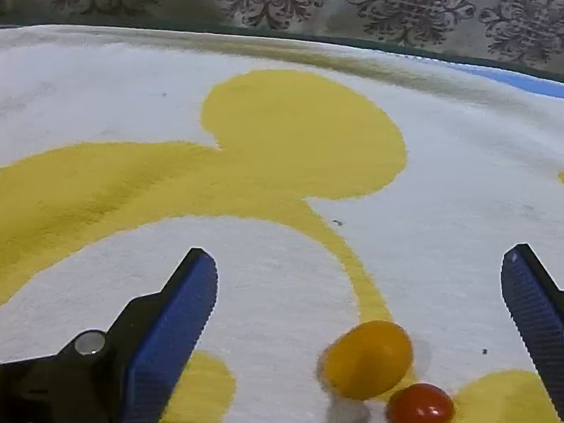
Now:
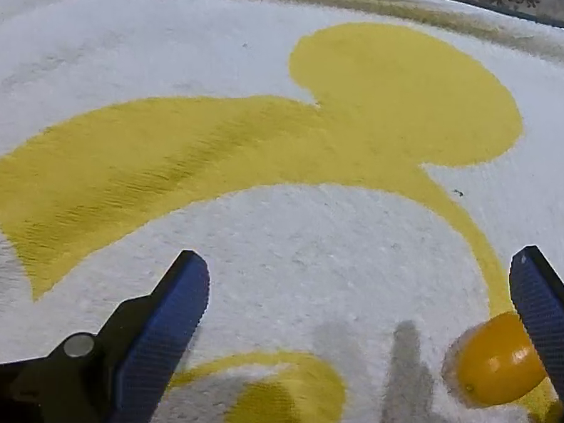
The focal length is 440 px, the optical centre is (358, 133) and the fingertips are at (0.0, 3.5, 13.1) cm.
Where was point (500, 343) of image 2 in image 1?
[363, 347]
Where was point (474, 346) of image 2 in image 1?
[340, 349]
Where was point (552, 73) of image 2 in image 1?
[443, 108]
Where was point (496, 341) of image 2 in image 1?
[359, 345]
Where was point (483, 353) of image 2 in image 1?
[346, 354]
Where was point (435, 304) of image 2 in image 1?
[306, 313]
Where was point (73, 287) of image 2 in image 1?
[24, 300]
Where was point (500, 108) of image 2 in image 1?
[388, 143]
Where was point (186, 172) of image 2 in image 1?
[110, 206]
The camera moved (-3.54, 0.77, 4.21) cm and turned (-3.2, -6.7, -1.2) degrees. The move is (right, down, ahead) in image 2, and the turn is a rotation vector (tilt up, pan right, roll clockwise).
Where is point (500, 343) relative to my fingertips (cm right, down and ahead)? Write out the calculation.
In image 1: (363, 347)
Lens distortion: too large to triangulate
Depth ≈ 14.4 cm
Right of the camera ≈ 5.3 cm
Down from the camera ≈ 7.8 cm
From the fingertips = (right, down, depth) - fingertips = (5.3, 7.8, 14.4) - (0.0, 3.5, 13.1) = (5.3, 4.3, 1.3) cm
Between the fingers? no
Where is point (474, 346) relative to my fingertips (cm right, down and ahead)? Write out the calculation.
In image 1: (340, 349)
Lens distortion: too large to triangulate
Depth ≈ 14.8 cm
Right of the camera ≈ 4.4 cm
Down from the camera ≈ 8.0 cm
From the fingertips = (right, down, depth) - fingertips = (4.4, 8.0, 14.8) - (0.0, 3.5, 13.1) = (4.4, 4.5, 1.7) cm
Between the fingers? no
